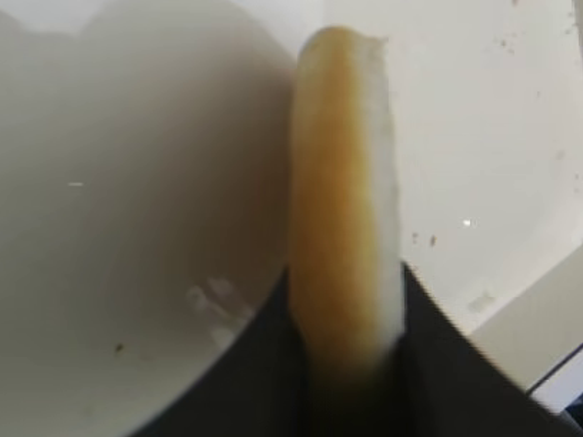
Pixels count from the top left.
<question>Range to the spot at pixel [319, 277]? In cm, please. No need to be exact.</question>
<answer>9</answer>
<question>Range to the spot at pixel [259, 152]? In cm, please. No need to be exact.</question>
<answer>17</answer>
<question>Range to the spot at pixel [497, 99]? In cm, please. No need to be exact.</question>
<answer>20</answer>
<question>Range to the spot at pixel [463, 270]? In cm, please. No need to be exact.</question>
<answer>22</answer>
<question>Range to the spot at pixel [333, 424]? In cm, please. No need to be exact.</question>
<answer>10</answer>
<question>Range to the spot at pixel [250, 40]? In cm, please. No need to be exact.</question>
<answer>16</answer>
